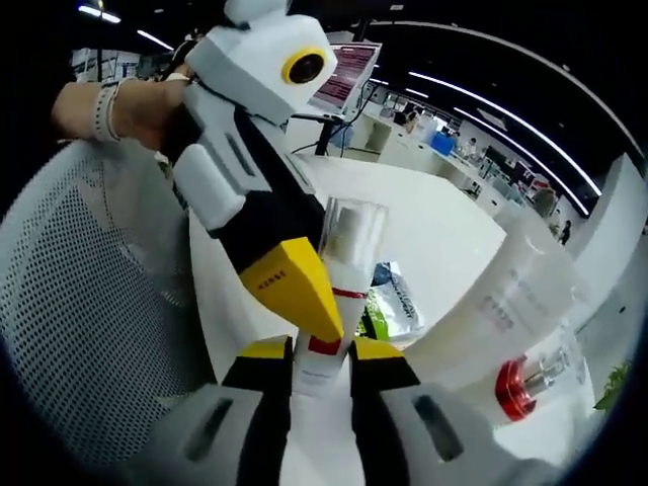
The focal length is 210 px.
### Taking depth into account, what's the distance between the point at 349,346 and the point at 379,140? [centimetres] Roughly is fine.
383 centimeters

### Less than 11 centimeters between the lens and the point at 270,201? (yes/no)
yes

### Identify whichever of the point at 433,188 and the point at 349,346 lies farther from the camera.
the point at 433,188

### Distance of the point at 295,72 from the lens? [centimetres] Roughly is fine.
9 centimeters

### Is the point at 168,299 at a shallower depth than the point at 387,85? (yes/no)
yes

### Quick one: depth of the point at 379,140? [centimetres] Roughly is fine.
331 centimeters

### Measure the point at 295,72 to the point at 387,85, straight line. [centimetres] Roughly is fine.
627 centimeters

